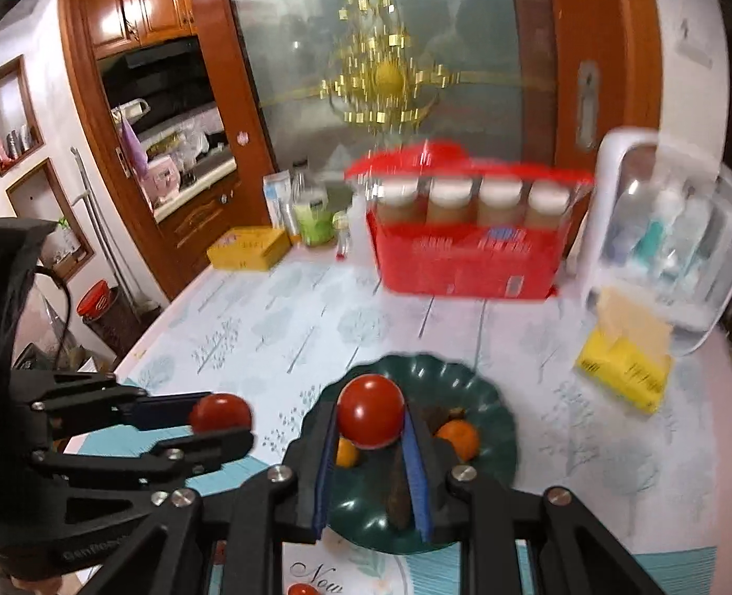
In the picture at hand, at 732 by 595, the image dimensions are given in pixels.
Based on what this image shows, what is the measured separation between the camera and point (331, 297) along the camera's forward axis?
0.541 metres

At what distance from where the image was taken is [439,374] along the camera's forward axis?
1.215 ft

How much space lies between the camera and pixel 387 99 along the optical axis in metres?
0.505

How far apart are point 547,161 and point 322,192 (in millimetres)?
428

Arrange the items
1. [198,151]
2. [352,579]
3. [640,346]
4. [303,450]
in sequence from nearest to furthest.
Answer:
[303,450]
[352,579]
[640,346]
[198,151]

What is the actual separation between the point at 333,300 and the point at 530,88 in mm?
510

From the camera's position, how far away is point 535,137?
1.513 feet

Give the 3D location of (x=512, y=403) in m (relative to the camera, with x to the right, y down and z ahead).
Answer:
(0.176, 0.125, 0.340)

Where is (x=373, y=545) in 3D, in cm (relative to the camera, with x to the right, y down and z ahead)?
(0.7, 22.4, 22.7)

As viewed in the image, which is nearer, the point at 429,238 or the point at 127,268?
the point at 429,238

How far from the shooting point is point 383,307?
1.645ft

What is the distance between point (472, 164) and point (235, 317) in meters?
0.459

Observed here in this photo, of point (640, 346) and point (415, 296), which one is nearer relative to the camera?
point (640, 346)

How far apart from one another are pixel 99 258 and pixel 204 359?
121.2 cm

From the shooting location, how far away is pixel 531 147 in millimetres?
481

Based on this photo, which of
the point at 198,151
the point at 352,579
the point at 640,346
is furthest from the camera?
the point at 198,151

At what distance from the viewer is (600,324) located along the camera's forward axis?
32.5 cm

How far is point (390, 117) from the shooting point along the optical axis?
20.78 inches

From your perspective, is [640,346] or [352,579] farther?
[640,346]

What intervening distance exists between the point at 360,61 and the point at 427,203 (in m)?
0.334

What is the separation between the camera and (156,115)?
1395 millimetres

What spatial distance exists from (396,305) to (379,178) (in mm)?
201

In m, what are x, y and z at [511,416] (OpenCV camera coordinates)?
(0.157, 0.125, 0.301)
